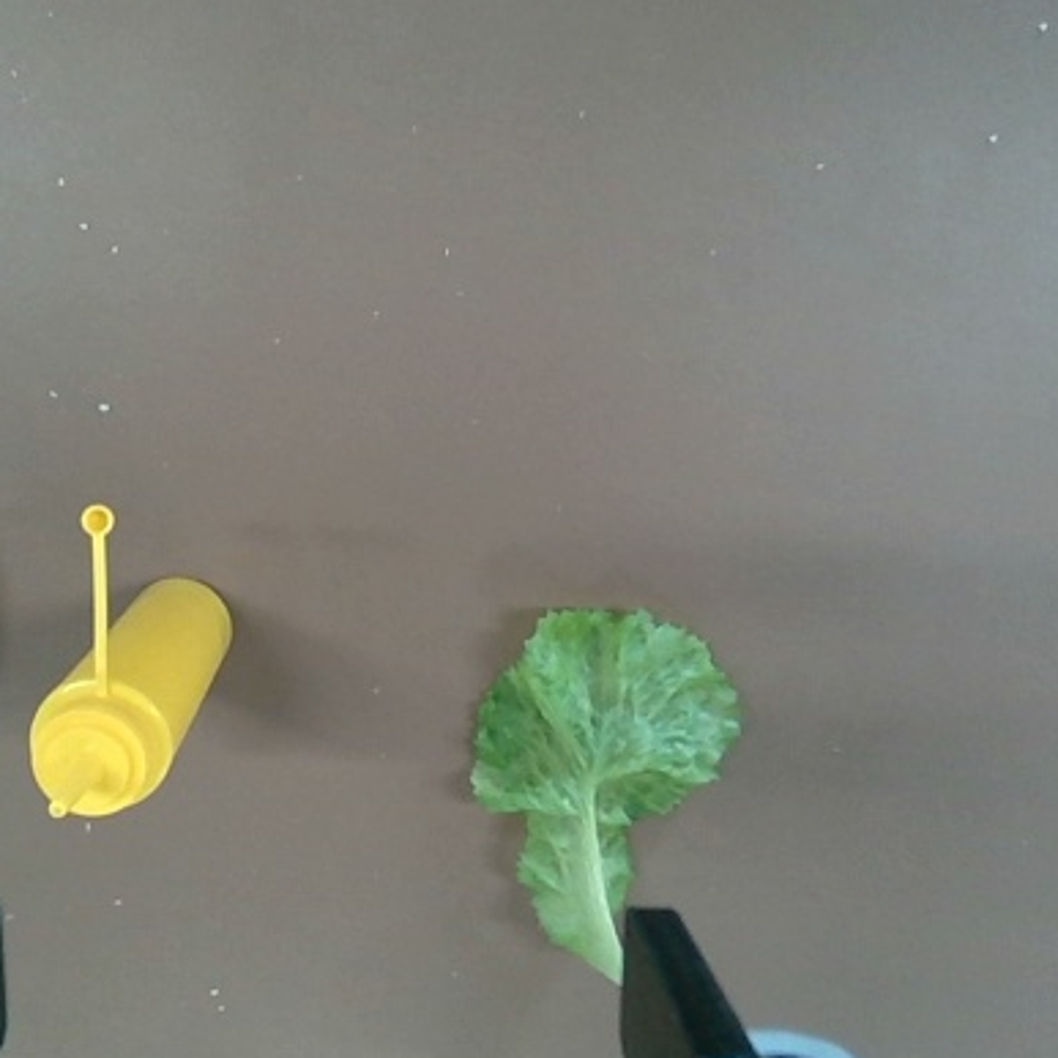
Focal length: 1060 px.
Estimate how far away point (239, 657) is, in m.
0.492
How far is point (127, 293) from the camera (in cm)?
45.5
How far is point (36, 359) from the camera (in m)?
0.462
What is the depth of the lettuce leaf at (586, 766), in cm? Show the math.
Real size ≈ 13.7 cm
Endpoints: (529, 886), (656, 623)
Size in the image = sqrt((656 - 529)^2 + (886 - 623)^2) = 292 px
Distance from the camera = focal length * real size / size in the image = 1060 * 13.7 / 292 = 49.7 cm
